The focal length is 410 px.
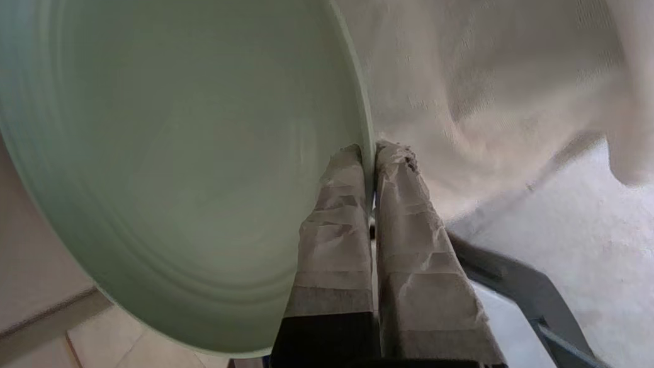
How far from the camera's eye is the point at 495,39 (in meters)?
0.147

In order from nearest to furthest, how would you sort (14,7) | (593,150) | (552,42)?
(552,42), (14,7), (593,150)

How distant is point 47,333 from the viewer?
0.242m

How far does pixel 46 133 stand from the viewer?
0.207 meters

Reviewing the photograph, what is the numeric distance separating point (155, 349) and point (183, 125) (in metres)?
1.207

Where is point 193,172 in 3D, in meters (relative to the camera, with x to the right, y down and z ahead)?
(-0.068, -0.006, 0.206)

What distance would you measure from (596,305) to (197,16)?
0.682 metres

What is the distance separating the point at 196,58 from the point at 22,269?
6.77 inches

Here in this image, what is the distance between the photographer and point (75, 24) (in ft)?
0.633

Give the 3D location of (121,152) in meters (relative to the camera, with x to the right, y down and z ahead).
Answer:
(-0.109, -0.017, 0.214)

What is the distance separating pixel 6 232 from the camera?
0.788 feet

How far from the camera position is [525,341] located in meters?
0.424

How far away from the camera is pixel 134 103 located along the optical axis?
20.4cm

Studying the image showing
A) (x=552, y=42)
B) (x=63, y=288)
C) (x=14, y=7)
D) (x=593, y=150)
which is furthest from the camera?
(x=593, y=150)

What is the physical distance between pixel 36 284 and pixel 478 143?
263 mm

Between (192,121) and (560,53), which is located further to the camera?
(192,121)

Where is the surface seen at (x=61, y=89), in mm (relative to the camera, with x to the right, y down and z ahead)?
(-134, -48, 204)

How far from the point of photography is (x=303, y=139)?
0.171 metres

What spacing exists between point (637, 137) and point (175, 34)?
21.9 centimetres

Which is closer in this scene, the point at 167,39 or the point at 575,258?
the point at 167,39

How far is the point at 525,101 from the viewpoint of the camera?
6.40 inches

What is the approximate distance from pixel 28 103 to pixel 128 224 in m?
0.077
